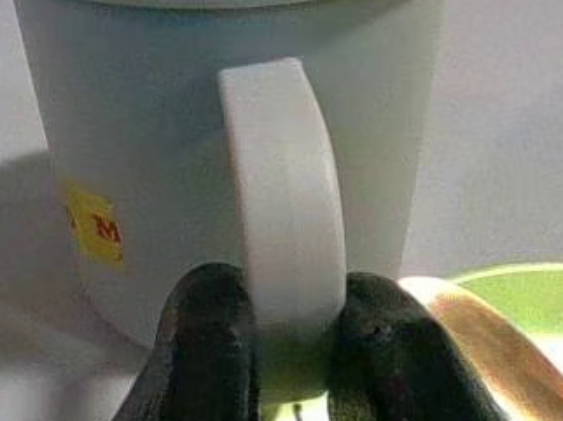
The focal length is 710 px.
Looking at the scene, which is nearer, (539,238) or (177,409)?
(177,409)

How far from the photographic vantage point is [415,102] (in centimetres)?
14.1

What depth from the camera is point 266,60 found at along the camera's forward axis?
10.6 cm

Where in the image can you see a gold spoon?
(534, 416)

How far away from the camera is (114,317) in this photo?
0.154 m

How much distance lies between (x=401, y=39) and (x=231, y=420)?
79mm

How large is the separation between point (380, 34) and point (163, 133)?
38mm

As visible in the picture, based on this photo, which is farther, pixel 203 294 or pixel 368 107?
pixel 368 107

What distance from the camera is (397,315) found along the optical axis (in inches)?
3.08

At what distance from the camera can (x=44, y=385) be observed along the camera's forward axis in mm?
138

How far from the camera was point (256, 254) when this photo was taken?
83 mm

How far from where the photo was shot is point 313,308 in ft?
0.278

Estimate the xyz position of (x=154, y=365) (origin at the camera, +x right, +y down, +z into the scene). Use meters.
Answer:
(-0.013, 0.016, 0.073)

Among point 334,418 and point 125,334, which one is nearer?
point 334,418

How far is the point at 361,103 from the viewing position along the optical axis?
0.123m

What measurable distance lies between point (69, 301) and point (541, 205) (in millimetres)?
126

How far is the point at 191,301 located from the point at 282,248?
12 millimetres

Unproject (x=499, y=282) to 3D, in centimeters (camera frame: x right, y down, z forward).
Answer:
(4.6, 1.6, 15.4)
